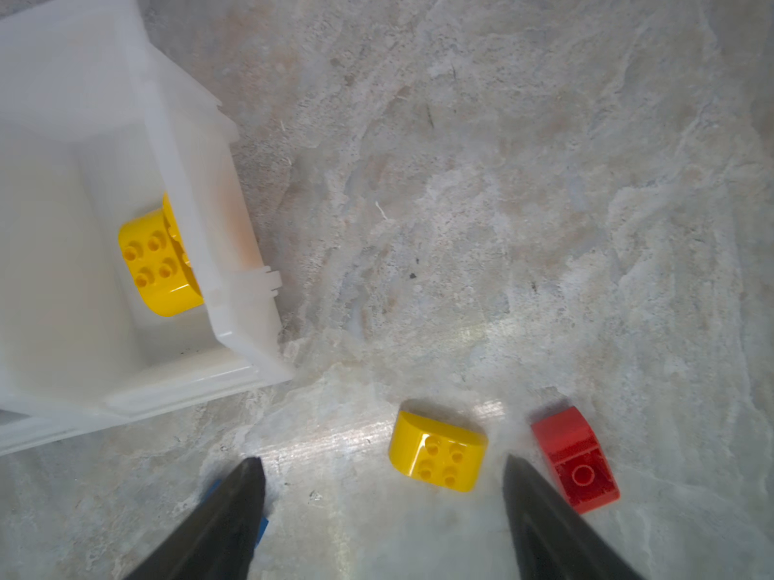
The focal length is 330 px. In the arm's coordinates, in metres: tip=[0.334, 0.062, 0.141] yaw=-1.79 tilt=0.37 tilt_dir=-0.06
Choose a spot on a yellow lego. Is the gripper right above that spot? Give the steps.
Yellow lego: at (435, 452)
Where the gripper would land: (393, 348)
Gap right in the picture ≈ 0.027 m
Gap up in the picture ≈ -0.058 m
Picture right, in the arm's axes = (cos(yaw), sin(yaw)) = (cos(-1.79), sin(-1.79)) = (-0.217, -0.976)
Picture up, in the arm's axes = (-sin(yaw), cos(yaw)) = (0.976, -0.217)
Move = gap right × picture right + gap up × picture up = 0.027 × (-0.217, -0.976) + (-0.058) × (0.976, -0.217) = (-0.062, -0.014) m
Goal = tip + move = (0.334, 0.062) + (-0.062, -0.014) = (0.272, 0.048) m
Length of the move = √((-0.062)² + (-0.014)²) = 0.064 m
Lined up (within 0.02 m)? 0.064 ≥ 0.02, so no
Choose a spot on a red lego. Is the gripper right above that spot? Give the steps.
Red lego: at (567, 440)
Where the gripper would land: (393, 348)
Gap right in the picture ≈ 0.110 m
Gap up in the picture ≈ -0.049 m
Picture right, in the arm's axes = (cos(yaw), sin(yaw)) = (cos(-1.79), sin(-1.79)) = (-0.217, -0.976)
Picture up, in the arm's axes = (-sin(yaw), cos(yaw)) = (0.976, -0.217)
Move = gap right × picture right + gap up × picture up = 0.110 × (-0.217, -0.976) + (-0.049) × (0.976, -0.217) = (-0.072, -0.097) m
Goal = tip + move = (0.334, 0.062) + (-0.072, -0.097) = (0.262, -0.035) m
Length of the move = √((-0.072)² + (-0.097)²) = 0.121 m
Lined up (within 0.02 m)? 0.121 ≥ 0.02, so no
